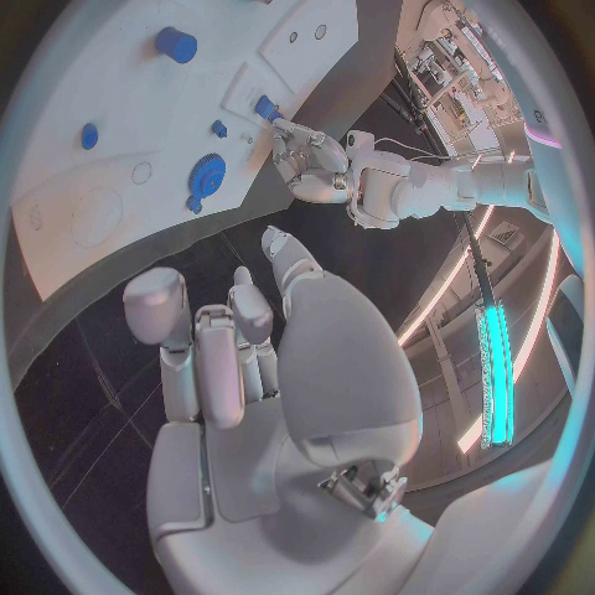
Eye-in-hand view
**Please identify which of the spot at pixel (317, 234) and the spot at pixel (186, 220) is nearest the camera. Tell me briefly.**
The spot at pixel (186, 220), I think.

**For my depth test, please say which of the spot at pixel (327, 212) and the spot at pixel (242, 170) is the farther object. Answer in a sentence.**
It's the spot at pixel (327, 212).

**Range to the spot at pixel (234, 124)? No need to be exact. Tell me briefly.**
Around 18 cm.

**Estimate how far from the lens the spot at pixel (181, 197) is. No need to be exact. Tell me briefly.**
Somewhere near 20 cm.

